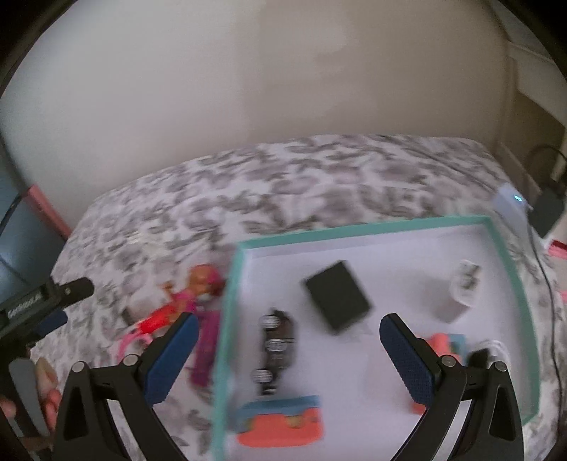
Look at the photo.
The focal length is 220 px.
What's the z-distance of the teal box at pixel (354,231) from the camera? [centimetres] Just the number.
20.5
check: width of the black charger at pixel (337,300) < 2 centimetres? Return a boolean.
False
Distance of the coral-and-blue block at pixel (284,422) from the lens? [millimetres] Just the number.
123
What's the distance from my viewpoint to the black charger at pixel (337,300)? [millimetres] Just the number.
166
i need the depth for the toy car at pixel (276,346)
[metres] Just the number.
0.153
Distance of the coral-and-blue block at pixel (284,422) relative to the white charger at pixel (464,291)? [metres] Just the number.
0.168
